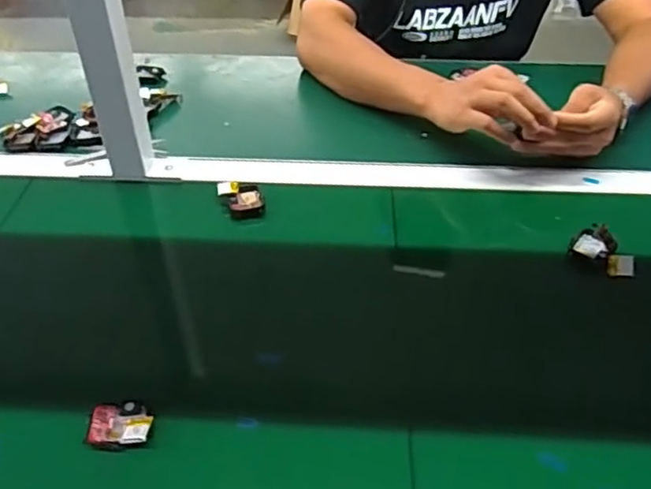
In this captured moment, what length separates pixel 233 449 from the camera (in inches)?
17.72

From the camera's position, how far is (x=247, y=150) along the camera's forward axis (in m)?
0.865

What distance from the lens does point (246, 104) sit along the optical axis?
0.841 m

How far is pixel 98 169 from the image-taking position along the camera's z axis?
0.704 metres

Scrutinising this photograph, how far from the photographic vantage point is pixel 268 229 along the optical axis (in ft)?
2.194

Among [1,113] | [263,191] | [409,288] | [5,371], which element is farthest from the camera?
[409,288]

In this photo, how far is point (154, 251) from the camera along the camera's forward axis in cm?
74.7

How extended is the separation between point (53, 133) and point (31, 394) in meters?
0.317

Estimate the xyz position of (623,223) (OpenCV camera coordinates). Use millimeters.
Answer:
(358, -25, 739)

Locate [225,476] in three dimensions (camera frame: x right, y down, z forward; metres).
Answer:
(-0.072, 0.167, 0.443)

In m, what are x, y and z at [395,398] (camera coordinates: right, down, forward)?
(0.125, 0.277, 1.107)

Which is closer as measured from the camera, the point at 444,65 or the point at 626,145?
the point at 626,145

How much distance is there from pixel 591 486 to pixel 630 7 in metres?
0.709

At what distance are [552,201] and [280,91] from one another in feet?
1.283

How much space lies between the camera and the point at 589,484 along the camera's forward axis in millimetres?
429

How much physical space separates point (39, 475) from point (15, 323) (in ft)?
1.000

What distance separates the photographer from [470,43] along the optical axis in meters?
1.015

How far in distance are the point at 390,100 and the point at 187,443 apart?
482 mm

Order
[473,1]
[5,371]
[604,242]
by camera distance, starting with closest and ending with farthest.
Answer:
[604,242] < [5,371] < [473,1]

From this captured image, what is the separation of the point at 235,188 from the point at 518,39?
24.23 inches

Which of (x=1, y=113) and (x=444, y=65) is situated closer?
(x=1, y=113)

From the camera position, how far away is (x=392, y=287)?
1087 mm

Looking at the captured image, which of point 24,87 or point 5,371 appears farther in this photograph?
point 24,87
